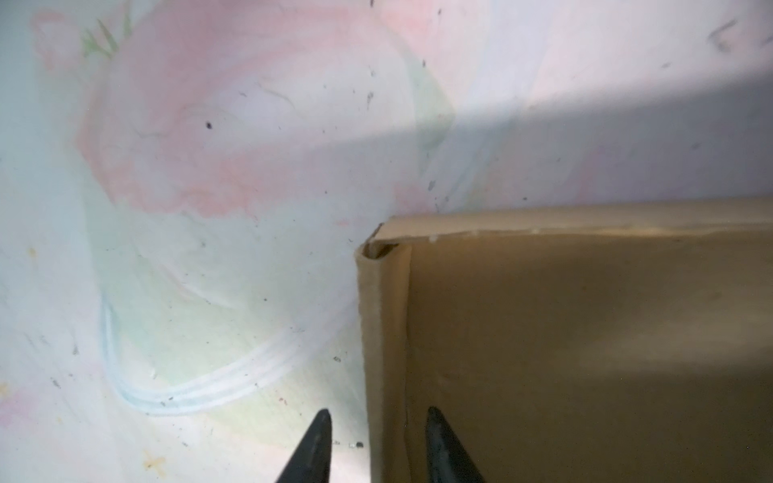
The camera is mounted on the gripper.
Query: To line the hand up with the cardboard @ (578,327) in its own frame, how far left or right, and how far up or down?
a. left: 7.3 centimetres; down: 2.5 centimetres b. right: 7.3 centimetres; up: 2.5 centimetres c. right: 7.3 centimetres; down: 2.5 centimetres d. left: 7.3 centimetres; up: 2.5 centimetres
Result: b
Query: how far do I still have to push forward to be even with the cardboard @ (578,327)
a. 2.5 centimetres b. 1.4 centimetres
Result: b
